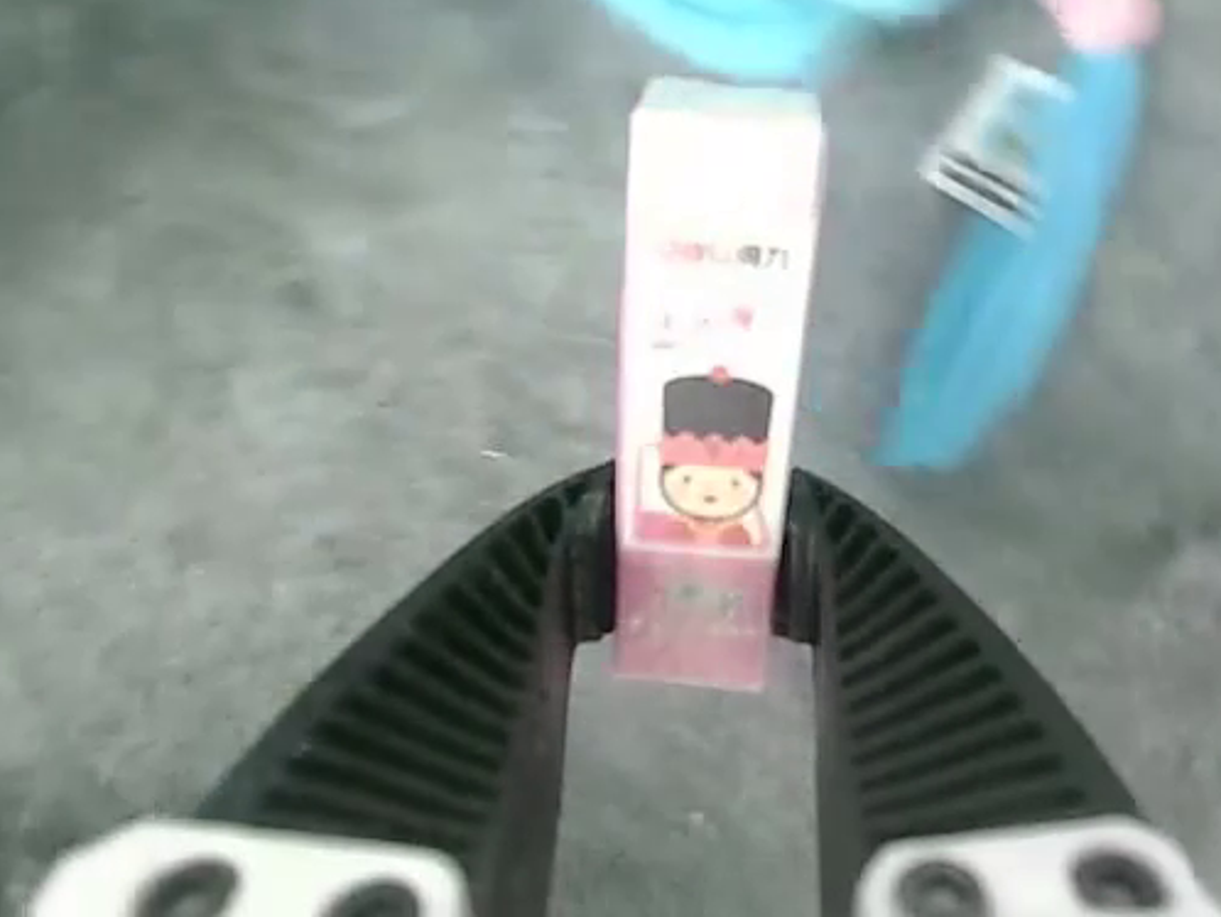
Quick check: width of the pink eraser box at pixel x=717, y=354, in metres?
0.019 metres.
